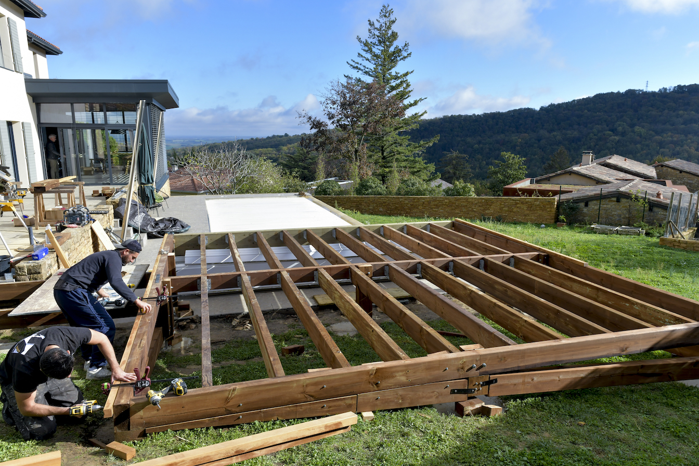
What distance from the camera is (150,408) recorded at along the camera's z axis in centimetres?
314

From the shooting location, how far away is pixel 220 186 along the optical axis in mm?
28180

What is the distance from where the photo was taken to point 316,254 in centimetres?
920

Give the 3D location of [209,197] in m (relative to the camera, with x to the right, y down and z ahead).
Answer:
(-5.14, -1.29, 16.81)

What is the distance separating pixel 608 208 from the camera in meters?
19.0

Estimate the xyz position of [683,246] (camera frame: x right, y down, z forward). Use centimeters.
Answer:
(911, 37, 1212)

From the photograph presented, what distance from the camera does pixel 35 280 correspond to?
18.9ft

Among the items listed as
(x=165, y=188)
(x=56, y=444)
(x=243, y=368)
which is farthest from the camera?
(x=165, y=188)

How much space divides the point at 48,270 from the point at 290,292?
129 inches

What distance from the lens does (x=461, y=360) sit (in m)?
3.60

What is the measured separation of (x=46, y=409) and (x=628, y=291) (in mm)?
5958

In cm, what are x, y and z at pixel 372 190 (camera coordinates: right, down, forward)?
(110, -198, 2120)

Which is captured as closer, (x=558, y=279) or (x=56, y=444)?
(x=56, y=444)

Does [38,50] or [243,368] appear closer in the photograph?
[243,368]

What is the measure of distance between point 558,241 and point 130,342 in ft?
38.7

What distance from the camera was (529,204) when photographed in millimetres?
18884

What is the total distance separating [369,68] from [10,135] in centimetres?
2456

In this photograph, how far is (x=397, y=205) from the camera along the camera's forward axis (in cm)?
1996

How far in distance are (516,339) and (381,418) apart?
118 inches

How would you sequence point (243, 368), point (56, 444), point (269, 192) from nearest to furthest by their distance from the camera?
point (56, 444)
point (243, 368)
point (269, 192)

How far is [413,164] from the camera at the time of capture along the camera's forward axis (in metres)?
35.2

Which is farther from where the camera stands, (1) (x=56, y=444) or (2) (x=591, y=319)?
(2) (x=591, y=319)

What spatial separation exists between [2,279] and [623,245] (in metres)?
13.7
